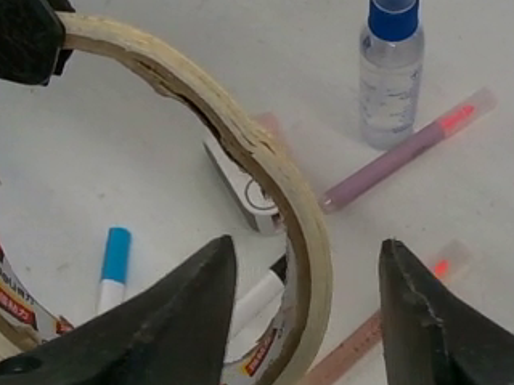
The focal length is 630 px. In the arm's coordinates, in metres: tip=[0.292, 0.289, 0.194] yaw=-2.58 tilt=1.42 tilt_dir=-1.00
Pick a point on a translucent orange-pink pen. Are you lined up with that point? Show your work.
Translucent orange-pink pen: at (452, 260)
Going straight down, the gripper lands at: (306, 255)
Offset right in the picture ~ 0.058 m
Offset up in the picture ~ 0.071 m
Picture right, in the arm's axes = (cos(yaw), sin(yaw)) = (cos(-2.58), sin(-2.58)) = (-0.846, -0.533)
Picture up, in the arm's axes = (-sin(yaw), cos(yaw)) = (0.533, -0.846)
Move = offset right * picture right + offset up * picture up = 0.058 * (-0.846, -0.533) + 0.071 * (0.533, -0.846) = (-0.011, -0.091) m
New position = tip + move = (0.292, 0.289) + (-0.011, -0.091) = (0.281, 0.198) m
Distance to move = sqrt((-0.011)**2 + (-0.091)**2) = 0.092 m
Lined up (within 0.02 m)? 0.092 >= 0.02, so no
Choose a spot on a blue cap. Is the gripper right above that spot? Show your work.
Blue cap: at (119, 239)
Going straight down, the gripper lands at: (306, 255)
Offset right in the picture ~ -0.118 m
Offset up in the picture ~ 0.083 m
Picture right, in the arm's axes = (cos(yaw), sin(yaw)) = (cos(-2.58), sin(-2.58)) = (-0.846, -0.533)
Picture up, in the arm's axes = (-sin(yaw), cos(yaw)) = (0.533, -0.846)
Move = offset right * picture right + offset up * picture up = -0.118 * (-0.846, -0.533) + 0.083 * (0.533, -0.846) = (0.144, -0.007) m
New position = tip + move = (0.292, 0.289) + (0.144, -0.007) = (0.436, 0.282) m
Distance to move = sqrt(0.144**2 + (-0.007)**2) = 0.144 m
Lined up (within 0.02 m)? 0.144 >= 0.02, so no
